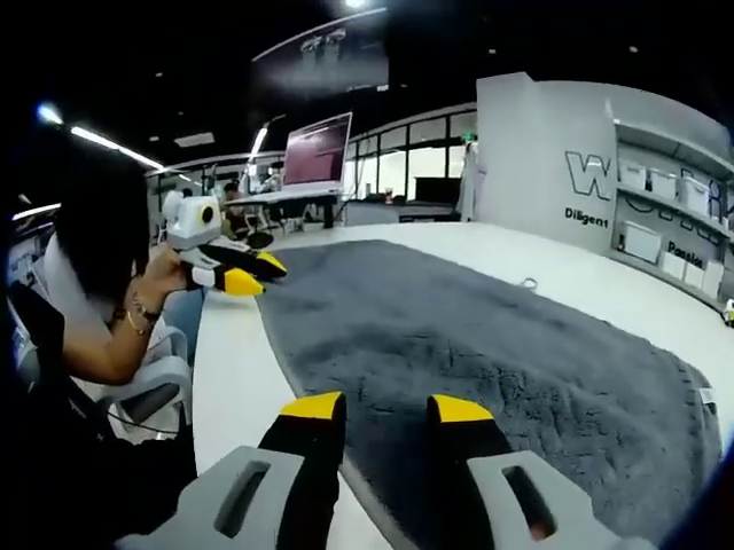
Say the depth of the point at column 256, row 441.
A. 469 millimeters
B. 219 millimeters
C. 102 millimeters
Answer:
C
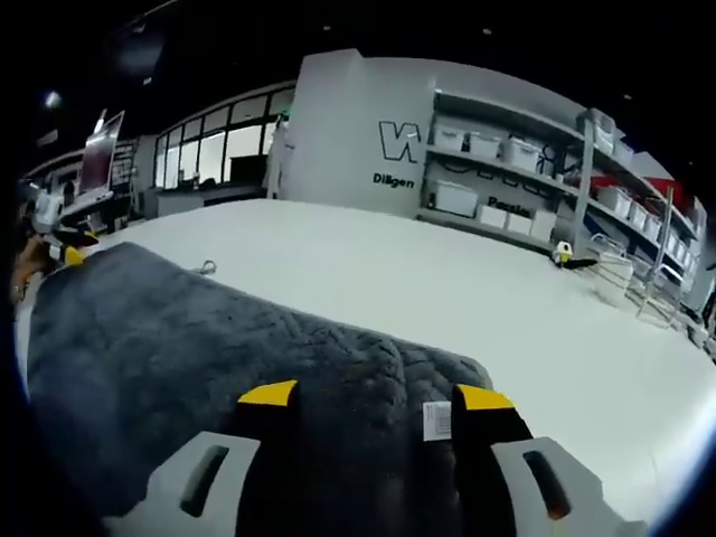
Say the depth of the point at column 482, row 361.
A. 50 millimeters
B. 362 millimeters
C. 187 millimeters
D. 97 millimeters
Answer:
C
